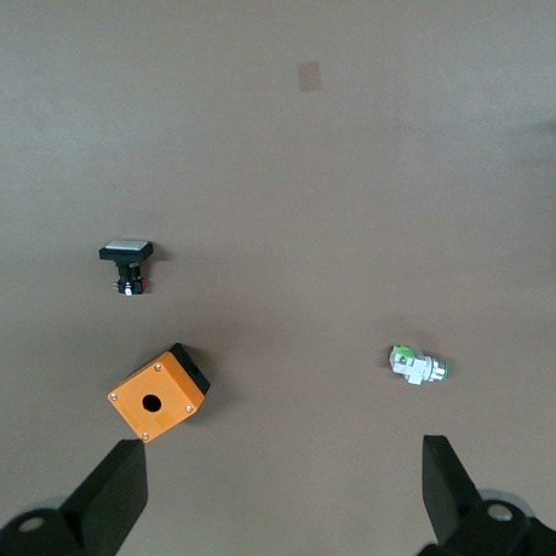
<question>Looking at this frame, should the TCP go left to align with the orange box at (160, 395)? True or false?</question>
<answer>true</answer>
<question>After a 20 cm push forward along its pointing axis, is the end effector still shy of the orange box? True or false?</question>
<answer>true</answer>
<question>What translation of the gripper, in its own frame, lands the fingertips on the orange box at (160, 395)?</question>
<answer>left by 16.3 cm, then down by 10.7 cm, then forward by 34.5 cm</answer>
